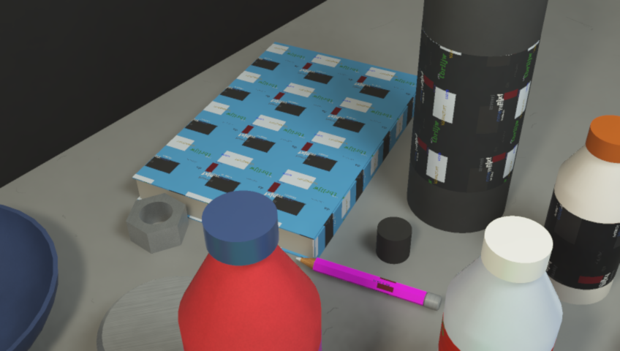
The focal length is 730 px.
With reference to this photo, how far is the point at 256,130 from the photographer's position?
604 mm

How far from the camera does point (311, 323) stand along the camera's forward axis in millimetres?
313

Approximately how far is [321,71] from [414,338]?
0.292 meters

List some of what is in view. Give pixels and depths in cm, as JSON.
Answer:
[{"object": "pencil", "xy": [373, 282], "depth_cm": 49.3}, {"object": "cap", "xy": [393, 240], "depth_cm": 50.3}, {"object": "bottle", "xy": [504, 293], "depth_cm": 33.3}, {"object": "book", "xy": [289, 141], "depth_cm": 59.2}]

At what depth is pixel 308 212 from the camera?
527 millimetres

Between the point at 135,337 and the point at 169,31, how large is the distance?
2.211ft

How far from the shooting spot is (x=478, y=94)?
46.3 cm

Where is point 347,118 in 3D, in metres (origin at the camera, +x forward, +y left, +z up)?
(0.615, -0.032, 0.048)

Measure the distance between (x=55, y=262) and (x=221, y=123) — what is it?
20.2 cm

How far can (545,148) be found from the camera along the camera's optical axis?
618 mm

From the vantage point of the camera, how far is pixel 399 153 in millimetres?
616

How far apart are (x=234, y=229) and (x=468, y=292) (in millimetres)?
127

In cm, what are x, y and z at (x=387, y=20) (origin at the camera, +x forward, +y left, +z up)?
(79.5, -8.5, 16.8)

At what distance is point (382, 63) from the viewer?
726mm

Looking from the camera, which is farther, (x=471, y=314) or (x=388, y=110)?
(x=388, y=110)

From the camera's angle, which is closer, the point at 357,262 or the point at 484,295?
the point at 484,295

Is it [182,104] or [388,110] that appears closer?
[388,110]

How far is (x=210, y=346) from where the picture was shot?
0.302 metres
